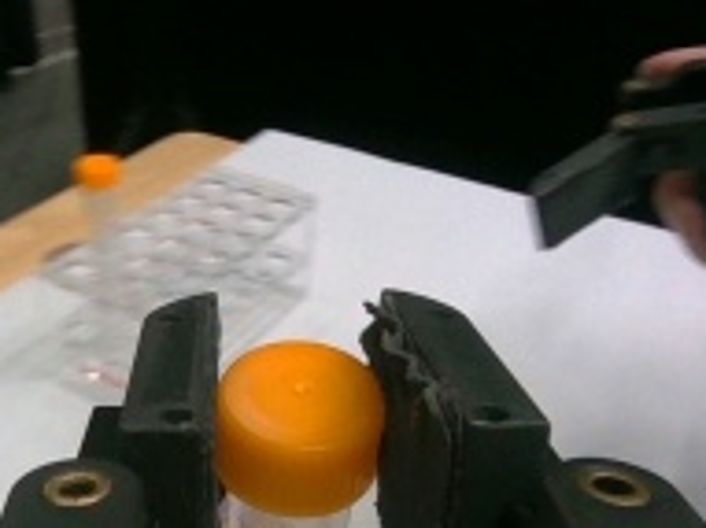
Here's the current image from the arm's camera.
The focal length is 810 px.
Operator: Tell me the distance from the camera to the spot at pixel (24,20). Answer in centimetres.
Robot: 259.1
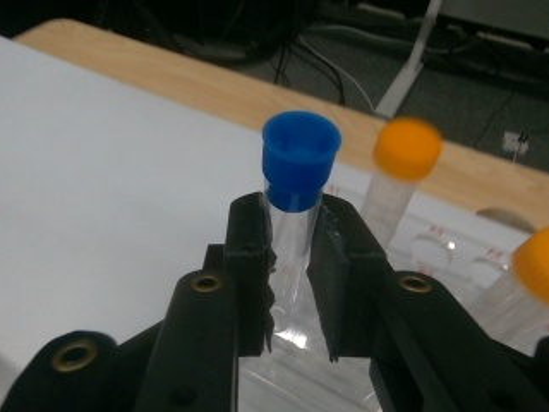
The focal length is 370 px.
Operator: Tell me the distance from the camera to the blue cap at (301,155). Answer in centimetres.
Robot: 6.6
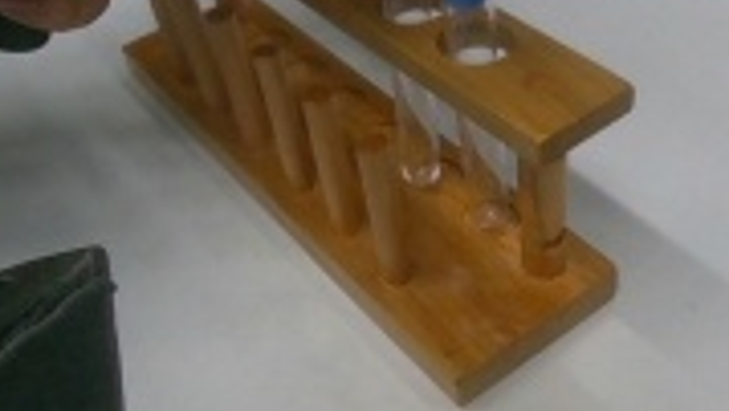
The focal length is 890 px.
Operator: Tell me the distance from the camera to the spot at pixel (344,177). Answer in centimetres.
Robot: 28.9
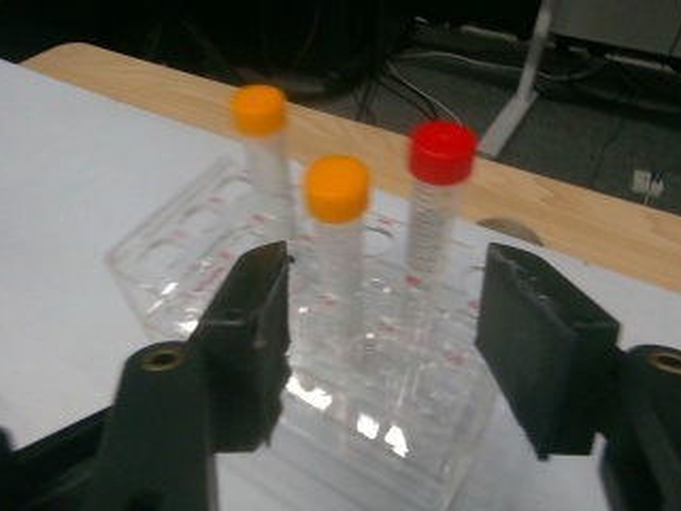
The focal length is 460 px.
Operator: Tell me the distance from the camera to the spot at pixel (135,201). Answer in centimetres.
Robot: 32.1
